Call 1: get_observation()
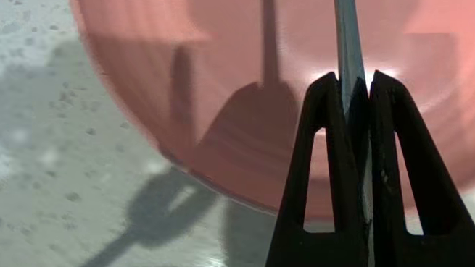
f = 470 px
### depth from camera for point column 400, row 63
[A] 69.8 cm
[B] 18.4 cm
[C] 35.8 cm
[B] 18.4 cm

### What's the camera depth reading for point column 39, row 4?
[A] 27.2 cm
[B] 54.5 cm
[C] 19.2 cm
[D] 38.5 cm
[C] 19.2 cm

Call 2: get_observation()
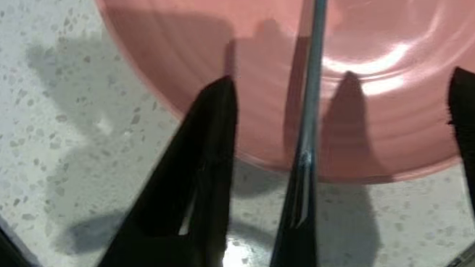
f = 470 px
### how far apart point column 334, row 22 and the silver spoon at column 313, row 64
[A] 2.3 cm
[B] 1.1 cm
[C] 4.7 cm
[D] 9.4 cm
[A] 2.3 cm

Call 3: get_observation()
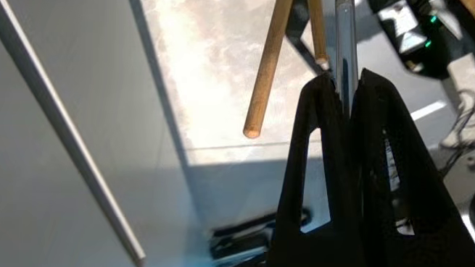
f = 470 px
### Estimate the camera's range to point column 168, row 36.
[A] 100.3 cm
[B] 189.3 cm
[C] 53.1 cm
[A] 100.3 cm

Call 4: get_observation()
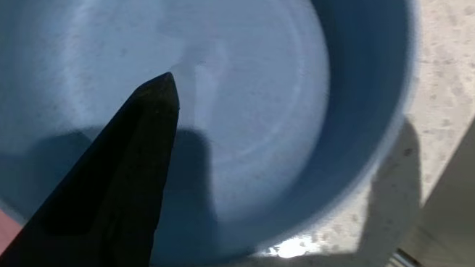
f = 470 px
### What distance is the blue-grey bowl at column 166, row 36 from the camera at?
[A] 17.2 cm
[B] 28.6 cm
[A] 17.2 cm

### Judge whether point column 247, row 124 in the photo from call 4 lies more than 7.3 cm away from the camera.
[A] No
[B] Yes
[B] Yes

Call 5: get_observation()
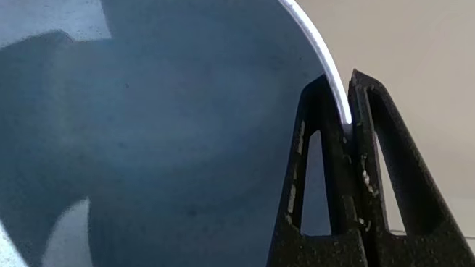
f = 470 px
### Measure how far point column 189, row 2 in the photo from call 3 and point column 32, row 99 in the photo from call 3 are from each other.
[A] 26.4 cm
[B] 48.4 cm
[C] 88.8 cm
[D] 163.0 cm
[B] 48.4 cm

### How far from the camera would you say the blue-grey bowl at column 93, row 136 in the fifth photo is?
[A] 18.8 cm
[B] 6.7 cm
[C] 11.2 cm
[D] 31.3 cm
[A] 18.8 cm

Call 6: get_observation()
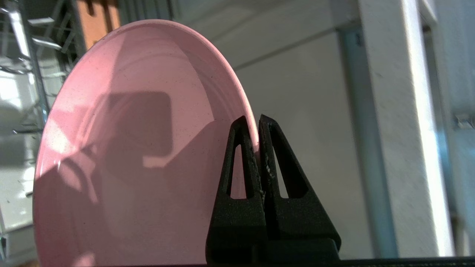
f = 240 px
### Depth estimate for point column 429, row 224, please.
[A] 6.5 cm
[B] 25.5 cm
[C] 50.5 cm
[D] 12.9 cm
[B] 25.5 cm

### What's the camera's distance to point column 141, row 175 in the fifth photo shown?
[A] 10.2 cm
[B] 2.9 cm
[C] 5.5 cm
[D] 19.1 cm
[D] 19.1 cm

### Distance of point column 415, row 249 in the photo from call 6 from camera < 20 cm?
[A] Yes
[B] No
[B] No

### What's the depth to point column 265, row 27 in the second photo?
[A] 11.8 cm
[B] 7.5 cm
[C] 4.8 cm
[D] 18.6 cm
[D] 18.6 cm

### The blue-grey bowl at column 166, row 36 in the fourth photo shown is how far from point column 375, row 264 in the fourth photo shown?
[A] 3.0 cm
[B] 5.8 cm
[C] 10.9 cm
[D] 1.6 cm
[C] 10.9 cm

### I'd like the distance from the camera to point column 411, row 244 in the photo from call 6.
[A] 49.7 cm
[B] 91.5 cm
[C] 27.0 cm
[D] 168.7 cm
[C] 27.0 cm

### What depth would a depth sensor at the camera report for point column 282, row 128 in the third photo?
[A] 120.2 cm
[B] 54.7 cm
[A] 120.2 cm

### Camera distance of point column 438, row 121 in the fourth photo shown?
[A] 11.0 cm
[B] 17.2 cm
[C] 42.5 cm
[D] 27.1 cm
[B] 17.2 cm

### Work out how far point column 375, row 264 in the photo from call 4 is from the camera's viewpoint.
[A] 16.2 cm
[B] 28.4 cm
[A] 16.2 cm

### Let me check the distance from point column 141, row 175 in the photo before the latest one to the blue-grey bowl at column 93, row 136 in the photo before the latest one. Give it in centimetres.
2.3 cm.

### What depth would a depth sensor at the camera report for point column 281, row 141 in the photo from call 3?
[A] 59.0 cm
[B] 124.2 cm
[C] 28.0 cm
[B] 124.2 cm

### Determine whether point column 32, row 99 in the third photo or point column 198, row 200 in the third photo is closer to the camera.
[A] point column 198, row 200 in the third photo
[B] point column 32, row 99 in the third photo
[B] point column 32, row 99 in the third photo

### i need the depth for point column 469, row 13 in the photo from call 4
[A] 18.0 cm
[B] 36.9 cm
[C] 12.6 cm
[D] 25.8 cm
[A] 18.0 cm

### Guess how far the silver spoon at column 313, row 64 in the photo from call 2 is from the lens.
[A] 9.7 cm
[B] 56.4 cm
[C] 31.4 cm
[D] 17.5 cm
[D] 17.5 cm

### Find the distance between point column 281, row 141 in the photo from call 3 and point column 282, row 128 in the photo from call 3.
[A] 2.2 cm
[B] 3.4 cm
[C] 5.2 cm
[C] 5.2 cm

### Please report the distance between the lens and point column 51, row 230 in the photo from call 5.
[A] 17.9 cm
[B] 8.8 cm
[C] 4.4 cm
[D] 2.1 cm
[A] 17.9 cm

